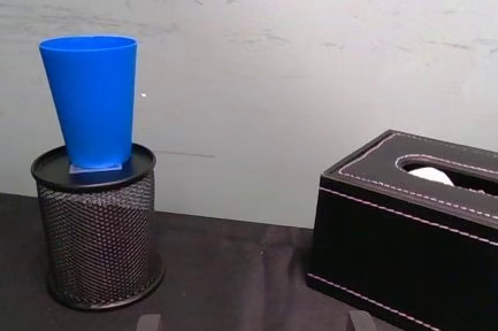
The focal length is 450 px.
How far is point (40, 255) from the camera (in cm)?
37.8
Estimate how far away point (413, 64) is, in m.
0.579
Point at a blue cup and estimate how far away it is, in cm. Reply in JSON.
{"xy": [90, 69], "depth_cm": 27.4}
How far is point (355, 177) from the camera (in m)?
0.301
